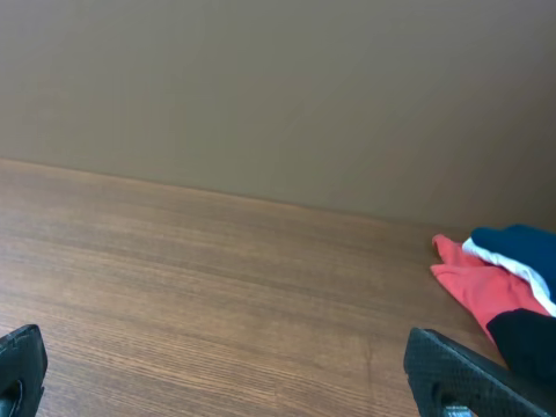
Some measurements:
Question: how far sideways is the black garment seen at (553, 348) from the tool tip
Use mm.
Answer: About 270 mm to the right, I think.

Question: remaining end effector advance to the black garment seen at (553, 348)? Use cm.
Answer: 16.8 cm.

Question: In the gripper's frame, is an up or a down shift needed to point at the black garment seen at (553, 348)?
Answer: It's down in the gripper's frame.

